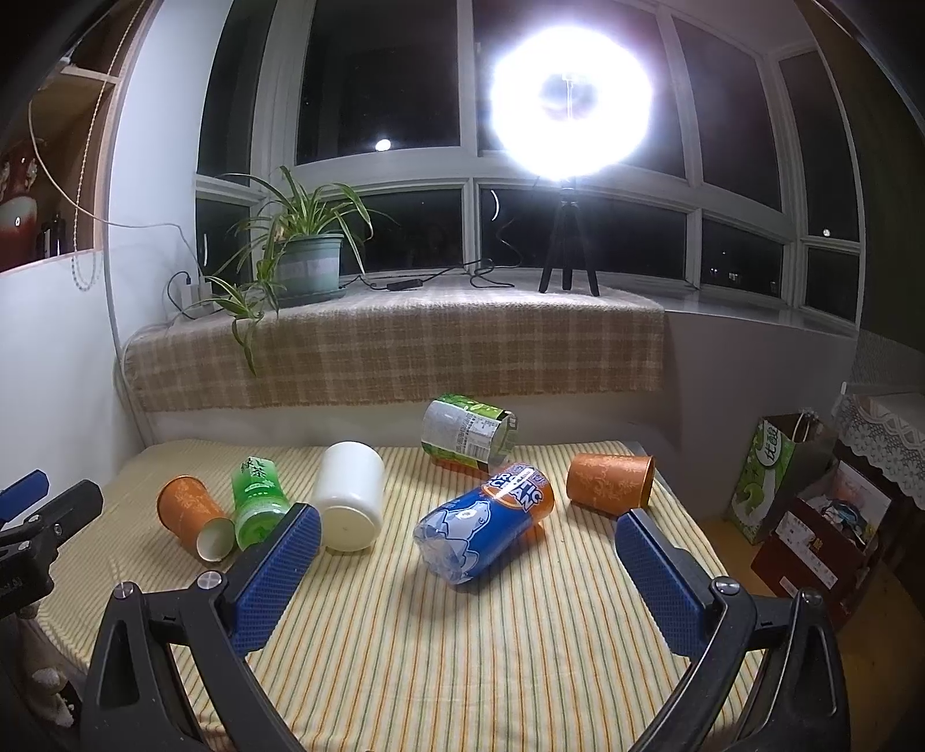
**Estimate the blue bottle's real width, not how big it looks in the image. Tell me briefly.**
Just about 0.061 m.

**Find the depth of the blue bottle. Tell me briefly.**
Approximately 0.266 m.

